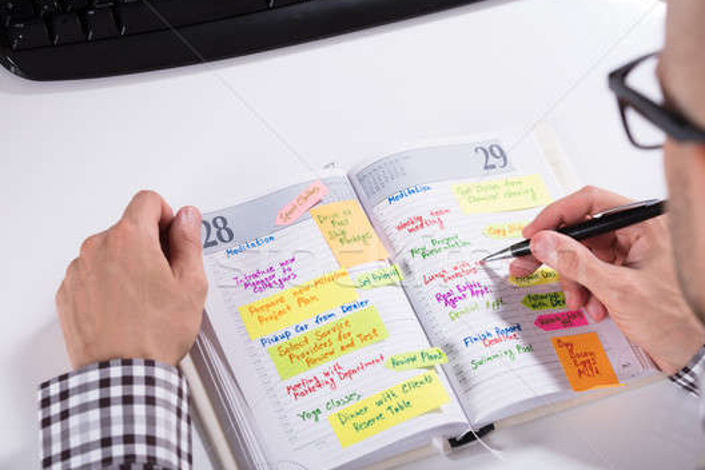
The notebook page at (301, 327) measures 118 mm across.
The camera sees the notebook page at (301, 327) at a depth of 707 mm.
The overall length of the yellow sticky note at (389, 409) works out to 72 mm.
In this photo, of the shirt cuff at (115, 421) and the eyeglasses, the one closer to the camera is the eyeglasses.
